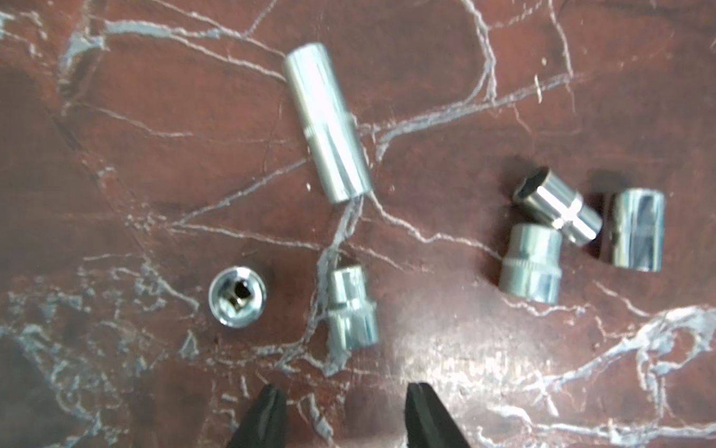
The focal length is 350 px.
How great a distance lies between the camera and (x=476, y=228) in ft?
0.437

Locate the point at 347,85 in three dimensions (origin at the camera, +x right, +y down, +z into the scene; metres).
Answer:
(-0.004, -0.047, 0.125)

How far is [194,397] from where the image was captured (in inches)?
4.92

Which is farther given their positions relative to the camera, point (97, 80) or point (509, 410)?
point (509, 410)

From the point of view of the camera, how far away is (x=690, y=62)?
0.139m

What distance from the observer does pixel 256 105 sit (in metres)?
0.122

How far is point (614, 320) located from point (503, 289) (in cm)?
5.2

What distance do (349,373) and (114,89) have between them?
0.409 feet

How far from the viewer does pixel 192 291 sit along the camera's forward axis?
0.123m

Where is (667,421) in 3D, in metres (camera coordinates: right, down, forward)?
(0.117, 0.070, 0.145)

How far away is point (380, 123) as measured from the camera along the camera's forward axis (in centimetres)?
12.7

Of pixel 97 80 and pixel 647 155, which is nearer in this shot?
pixel 97 80

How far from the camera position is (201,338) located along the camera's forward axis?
0.124m

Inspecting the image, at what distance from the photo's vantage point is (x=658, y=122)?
0.457 ft

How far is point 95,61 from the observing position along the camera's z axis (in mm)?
116

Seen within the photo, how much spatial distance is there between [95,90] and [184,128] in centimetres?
3.3

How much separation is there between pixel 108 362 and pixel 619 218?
0.182 metres

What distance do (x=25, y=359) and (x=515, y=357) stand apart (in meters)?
0.172

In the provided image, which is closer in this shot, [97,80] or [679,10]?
[97,80]

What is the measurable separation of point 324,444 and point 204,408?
0.044 m

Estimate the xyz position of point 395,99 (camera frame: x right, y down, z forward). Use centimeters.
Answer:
(1.4, -4.3, 12.8)
